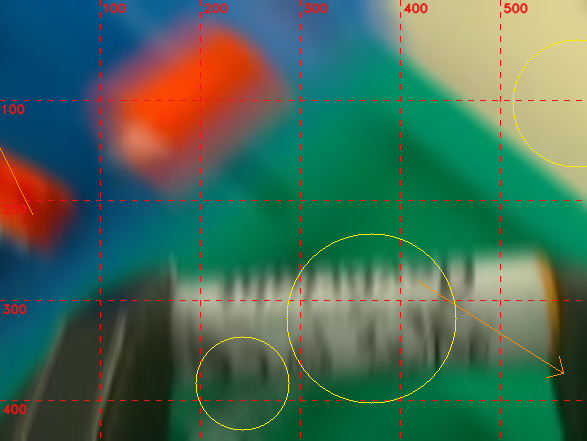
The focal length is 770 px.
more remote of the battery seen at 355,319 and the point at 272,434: the point at 272,434
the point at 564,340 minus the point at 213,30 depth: -3.9 in
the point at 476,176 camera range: 6.4 in
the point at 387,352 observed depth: 3.8 in
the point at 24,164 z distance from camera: 7.1 in
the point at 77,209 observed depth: 7.1 in
